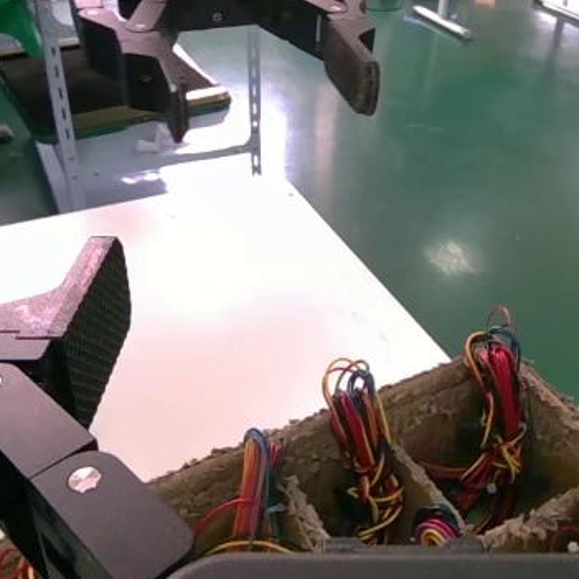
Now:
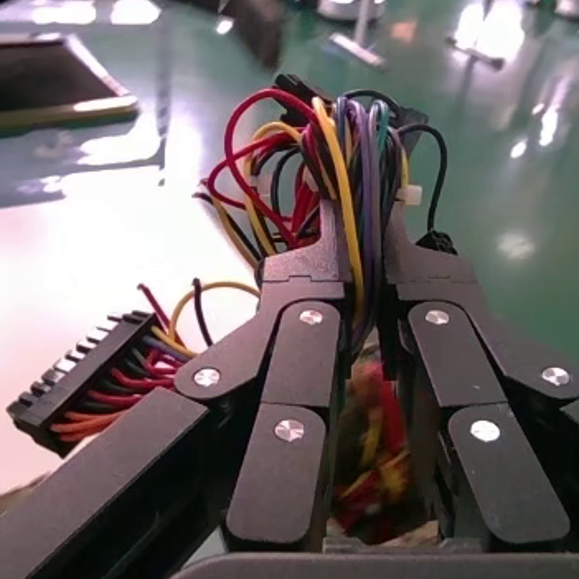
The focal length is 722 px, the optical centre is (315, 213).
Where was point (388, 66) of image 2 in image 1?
[473, 35]
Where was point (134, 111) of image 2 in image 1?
[226, 99]
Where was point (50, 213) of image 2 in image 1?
[158, 211]
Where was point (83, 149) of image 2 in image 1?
[181, 140]
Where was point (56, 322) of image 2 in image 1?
[174, 308]
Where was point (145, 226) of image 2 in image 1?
[248, 213]
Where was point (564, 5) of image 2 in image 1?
out of view
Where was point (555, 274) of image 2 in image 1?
out of view
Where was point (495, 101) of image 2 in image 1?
out of view
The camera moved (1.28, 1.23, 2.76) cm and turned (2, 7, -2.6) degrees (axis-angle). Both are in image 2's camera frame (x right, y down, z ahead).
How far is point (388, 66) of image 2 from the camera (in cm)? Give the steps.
In image 1: (473, 35)
Lens distortion: small
Corrected for the turn = (473, 35) rotated by (-2, -7, 2.6) degrees = (389, 70)
Parallax in y = 70 - 66 = 4 px, too small to triangulate
Estimated depth ≈ 410.1 cm
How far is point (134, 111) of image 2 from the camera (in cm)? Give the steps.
In image 1: (226, 99)
Lens distortion: small
Corrected for the turn = (226, 99) rotated by (-2, -7, 2.6) degrees = (140, 116)
Parallax in x = 140 - 134 = 6 px, too small to triangulate
Estimated depth ≈ 202.3 cm
